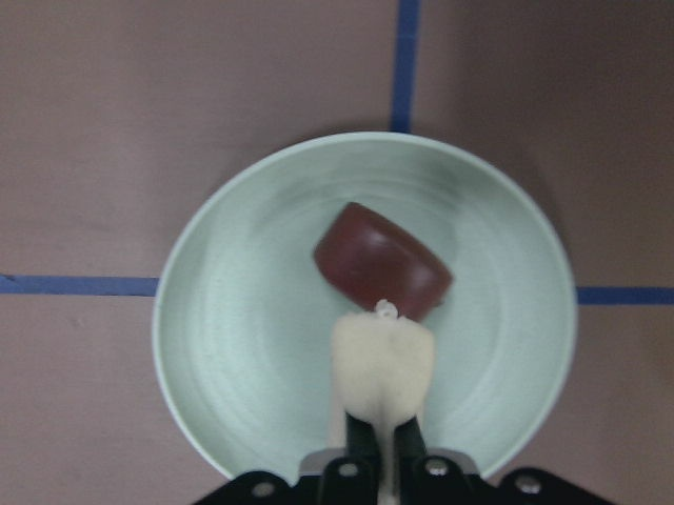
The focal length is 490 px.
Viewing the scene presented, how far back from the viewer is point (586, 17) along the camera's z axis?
221 millimetres

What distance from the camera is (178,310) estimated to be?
0.783 feet

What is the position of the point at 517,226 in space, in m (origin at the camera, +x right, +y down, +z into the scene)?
(0.081, -0.011, 0.223)

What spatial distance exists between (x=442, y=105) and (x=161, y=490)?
0.263m

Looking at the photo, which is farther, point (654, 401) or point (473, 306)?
point (654, 401)

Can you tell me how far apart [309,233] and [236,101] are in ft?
0.232

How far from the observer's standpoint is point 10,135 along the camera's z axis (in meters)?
0.229

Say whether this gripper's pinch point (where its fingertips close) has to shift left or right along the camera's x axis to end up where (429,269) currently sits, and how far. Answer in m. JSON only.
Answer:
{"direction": "right", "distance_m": 0.026}

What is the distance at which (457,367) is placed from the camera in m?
0.264

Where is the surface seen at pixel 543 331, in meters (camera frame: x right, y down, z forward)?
(0.099, 0.039, 0.238)

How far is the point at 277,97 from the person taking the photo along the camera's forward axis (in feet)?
0.745

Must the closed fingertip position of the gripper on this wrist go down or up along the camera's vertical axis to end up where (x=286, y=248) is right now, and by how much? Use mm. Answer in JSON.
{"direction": "up", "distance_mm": 60}

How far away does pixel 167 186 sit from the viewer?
237mm

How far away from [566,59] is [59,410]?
31.7cm

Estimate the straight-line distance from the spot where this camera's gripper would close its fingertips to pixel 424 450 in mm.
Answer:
38

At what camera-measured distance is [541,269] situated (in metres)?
0.228

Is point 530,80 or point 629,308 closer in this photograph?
point 530,80

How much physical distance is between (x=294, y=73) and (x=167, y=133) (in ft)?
0.216

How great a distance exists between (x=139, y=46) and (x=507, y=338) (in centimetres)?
22.6

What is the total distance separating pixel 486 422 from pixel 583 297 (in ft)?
0.276

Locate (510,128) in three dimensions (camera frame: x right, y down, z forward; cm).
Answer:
(8.1, -5.9, 23.3)

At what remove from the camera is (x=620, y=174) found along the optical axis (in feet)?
0.789

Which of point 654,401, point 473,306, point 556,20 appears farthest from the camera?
point 654,401

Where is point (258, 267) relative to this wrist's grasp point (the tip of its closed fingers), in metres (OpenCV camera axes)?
(-0.054, -0.050, 0.085)

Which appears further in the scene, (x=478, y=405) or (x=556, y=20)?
(x=478, y=405)

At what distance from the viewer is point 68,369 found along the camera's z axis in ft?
0.856

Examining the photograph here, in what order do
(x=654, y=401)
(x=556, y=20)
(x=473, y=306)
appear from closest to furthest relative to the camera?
(x=556, y=20)
(x=473, y=306)
(x=654, y=401)
